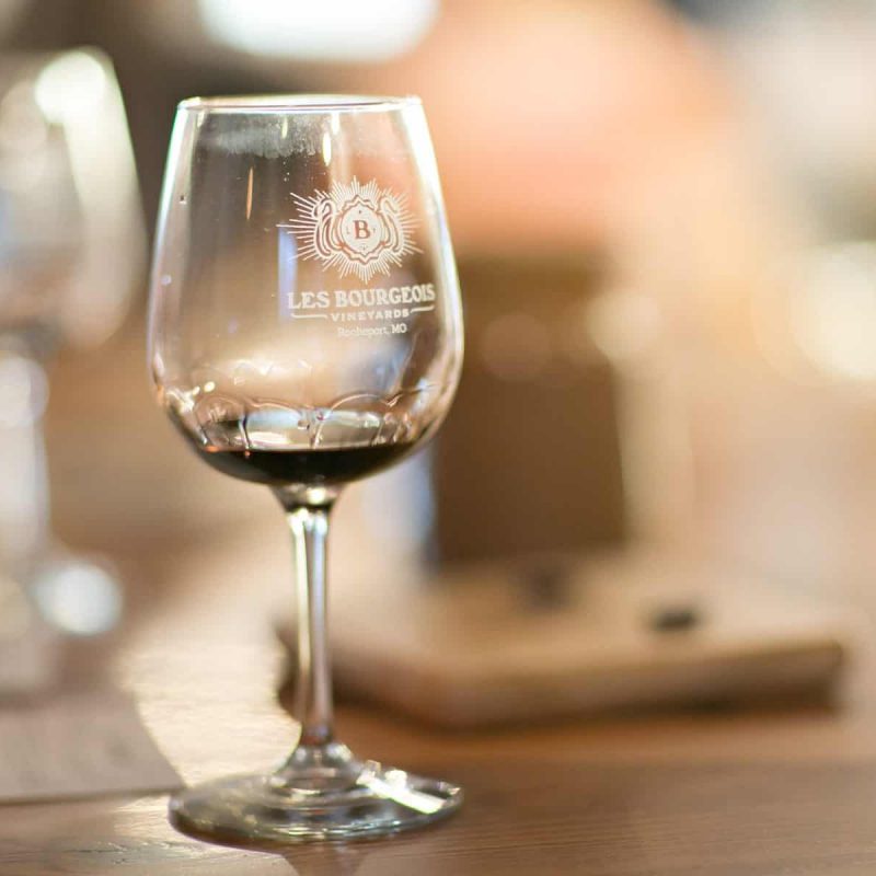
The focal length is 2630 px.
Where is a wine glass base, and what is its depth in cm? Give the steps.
Pixel: (312, 808)
Endpoints: (170, 815), (461, 799)
Apparent span = sqrt((461 - 170)^2 + (815 - 799)^2) = 291 px
Physical span: about 7.8 cm
Distance from the camera = focal length * physical span / apparent span = 2630 * 7.8 / 291 = 70.5 cm
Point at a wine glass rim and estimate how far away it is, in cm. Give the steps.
Pixel: (299, 103)
Endpoints: (179, 107), (419, 101)
Apparent span = sqrt((419 - 179)^2 + (107 - 101)^2) = 240 px
Physical span: about 6.4 cm
Distance from the camera = focal length * physical span / apparent span = 2630 * 6.4 / 240 = 70.1 cm
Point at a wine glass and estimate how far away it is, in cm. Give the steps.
Pixel: (308, 380)
Endpoints: (297, 101), (313, 834)
Apparent span = sqrt((313 - 297)^2 + (834 - 101)^2) = 733 px
Physical span: about 19.5 cm
Distance from the camera = focal length * physical span / apparent span = 2630 * 19.5 / 733 = 70.0 cm
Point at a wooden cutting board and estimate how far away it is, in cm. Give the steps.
Pixel: (580, 641)
Endpoints: (287, 641), (852, 632)
Apparent span = sqrt((852 - 287)^2 + (641 - 632)^2) = 565 px
Physical span: about 18.4 cm
Distance from the camera = focal length * physical span / apparent span = 2630 * 18.4 / 565 = 85.6 cm
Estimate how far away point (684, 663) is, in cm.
82.4
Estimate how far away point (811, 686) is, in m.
0.841
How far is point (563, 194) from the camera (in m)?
1.147
